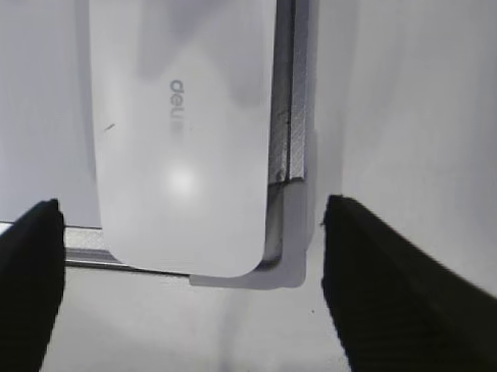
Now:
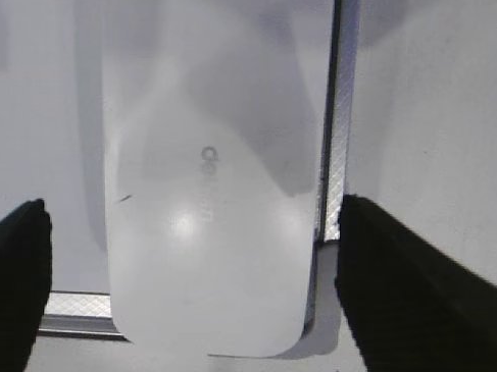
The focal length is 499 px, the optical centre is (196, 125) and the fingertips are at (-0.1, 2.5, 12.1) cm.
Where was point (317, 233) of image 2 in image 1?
[283, 172]
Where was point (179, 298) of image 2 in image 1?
[156, 217]
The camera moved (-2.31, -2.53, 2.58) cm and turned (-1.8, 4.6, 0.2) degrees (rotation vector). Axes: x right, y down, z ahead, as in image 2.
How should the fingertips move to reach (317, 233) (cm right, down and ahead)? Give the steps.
In image 1: (283, 172)
Lens distortion: small
Corrected for the turn = (283, 172) rotated by (1.8, -4.6, -0.2) degrees = (242, 156)
Parallax in y = 156 - 233 = -77 px
Pixels from centre = 156 - 125 = 31 px
Depth = (focal length * move down - pixels from centre * move ahead) / parallax = (499 * (-2.53) - 31 * 2.58) / (-77) = (-1262.47 - 79.98) / (-77) = -1342.45 / (-77) = 17.4 cm
Right of the camera = (x - centre x) * depth / focal length = (317 - 196) * 17.4 / 499 = 4.2 cm
Down from the camera = (y - centre y) * depth / focal length = (233 - 125) * 17.4 / 499 = 3.8 cm
From the fingertips = (right, down, depth) - fingertips = (4.2, 3.8, 17.4) - (-0.1, 2.5, 12.1) = (4.3, 1.3, 5.3) cm
Would closing now pinch that exact spot? no
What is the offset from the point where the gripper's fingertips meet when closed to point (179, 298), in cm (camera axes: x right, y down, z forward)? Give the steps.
In image 1: (156, 217)
Lens distortion: small
Corrected for the turn = (156, 217) rotated by (1.8, -4.6, -0.2) degrees = (116, 202)
Parallax in y = 202 - 298 = -96 px
Pixels from centre = 202 - 125 = 77 px
Depth = (focal length * move down - pixels from centre * move ahead) / parallax = (499 * (-2.53) - 77 * 2.58) / (-96) = (-1262.47 - 198.66) / (-96) = -1461.13 / (-96) = 15.2 cm
Right of the camera = (x - centre x) * depth / focal length = (179 - 196) * 15.2 / 499 = -0.5 cm
Down from the camera = (y - centre y) * depth / focal length = (298 - 125) * 15.2 / 499 = 5.3 cm
From the fingertips = (right, down, depth) - fingertips = (-0.5, 5.3, 15.2) - (-0.1, 2.5, 12.1) = (-0.4, 2.8, 3.1) cm
Would closing now pinch that exact spot? no
